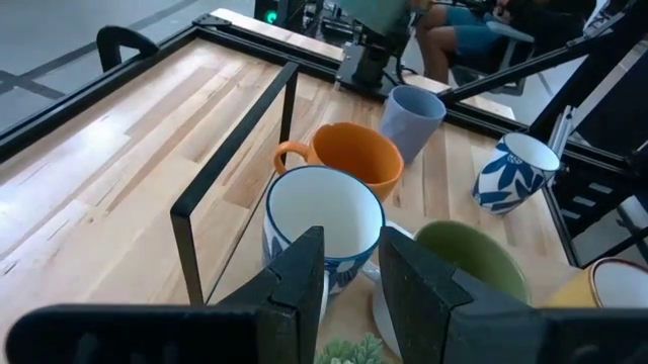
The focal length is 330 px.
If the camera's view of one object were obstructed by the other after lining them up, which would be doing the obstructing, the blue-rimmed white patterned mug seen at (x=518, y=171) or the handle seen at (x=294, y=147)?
the handle
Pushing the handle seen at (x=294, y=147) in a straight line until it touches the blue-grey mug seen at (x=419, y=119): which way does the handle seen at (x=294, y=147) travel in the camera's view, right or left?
right
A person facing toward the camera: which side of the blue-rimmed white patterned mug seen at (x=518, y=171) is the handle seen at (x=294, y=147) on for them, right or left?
right
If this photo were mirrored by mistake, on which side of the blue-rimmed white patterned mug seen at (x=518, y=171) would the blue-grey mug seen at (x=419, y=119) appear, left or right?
right
